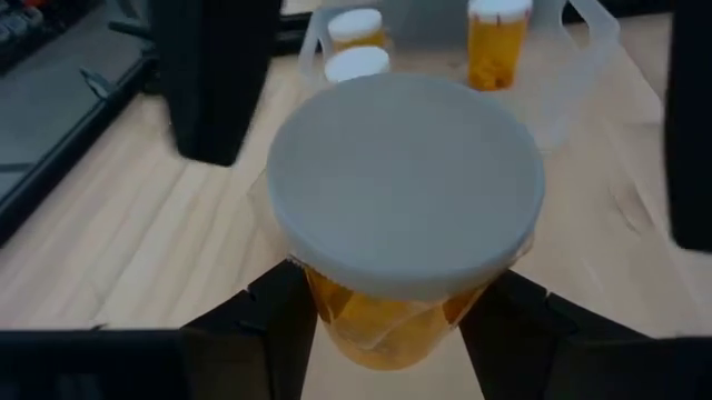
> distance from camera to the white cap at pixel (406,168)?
6.3 centimetres
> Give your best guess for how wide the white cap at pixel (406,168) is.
4.7 centimetres
